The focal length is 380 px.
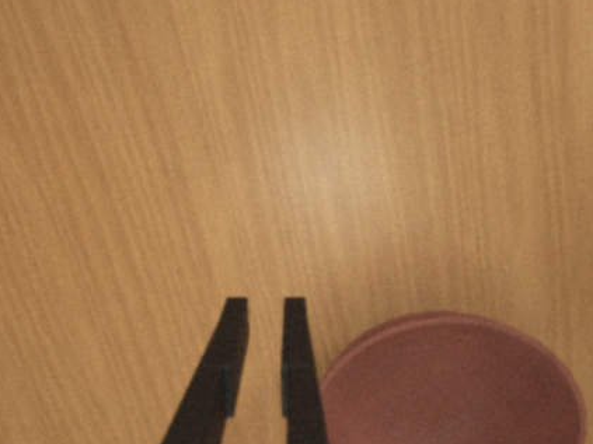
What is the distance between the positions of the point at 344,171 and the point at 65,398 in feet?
0.780

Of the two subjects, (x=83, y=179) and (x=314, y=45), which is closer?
(x=314, y=45)

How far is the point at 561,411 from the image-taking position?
0.683ft

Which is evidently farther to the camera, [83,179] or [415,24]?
[83,179]

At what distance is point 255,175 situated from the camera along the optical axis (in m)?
0.211

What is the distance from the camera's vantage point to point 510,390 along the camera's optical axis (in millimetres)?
230

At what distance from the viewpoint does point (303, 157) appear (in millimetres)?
207

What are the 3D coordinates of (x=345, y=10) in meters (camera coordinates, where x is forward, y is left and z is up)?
(0.186, -0.024, 0.105)

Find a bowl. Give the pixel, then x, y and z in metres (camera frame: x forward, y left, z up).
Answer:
(452, 402), at (0.245, -0.096, -0.111)

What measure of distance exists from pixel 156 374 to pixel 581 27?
0.305 meters

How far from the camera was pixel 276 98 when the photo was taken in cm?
19.9

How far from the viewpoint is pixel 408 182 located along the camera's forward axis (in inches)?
8.28

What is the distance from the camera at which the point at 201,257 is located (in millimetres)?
225

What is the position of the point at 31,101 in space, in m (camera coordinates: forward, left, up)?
(0.201, 0.144, 0.066)

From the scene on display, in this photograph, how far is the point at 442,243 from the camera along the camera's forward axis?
8.65 inches

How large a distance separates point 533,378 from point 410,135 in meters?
0.149

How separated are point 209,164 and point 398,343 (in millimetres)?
153
